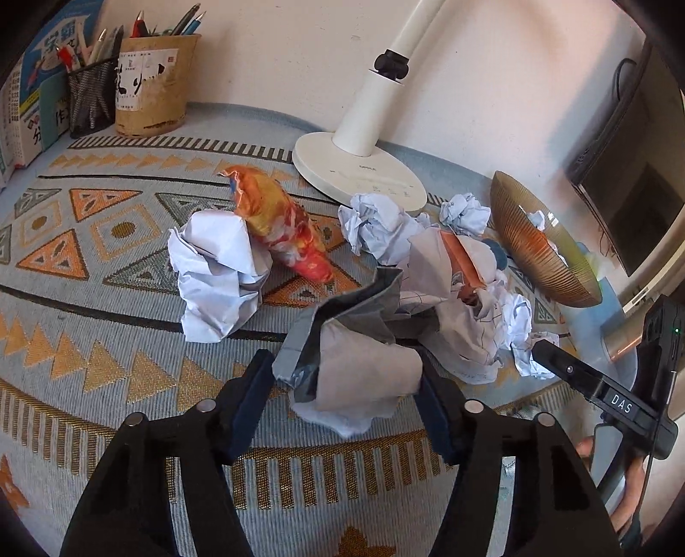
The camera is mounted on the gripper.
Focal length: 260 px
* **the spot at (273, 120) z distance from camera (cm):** 29
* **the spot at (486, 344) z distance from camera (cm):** 13
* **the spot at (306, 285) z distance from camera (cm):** 16
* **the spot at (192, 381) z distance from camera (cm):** 10
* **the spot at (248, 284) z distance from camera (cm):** 11
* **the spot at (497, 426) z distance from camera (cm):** 6
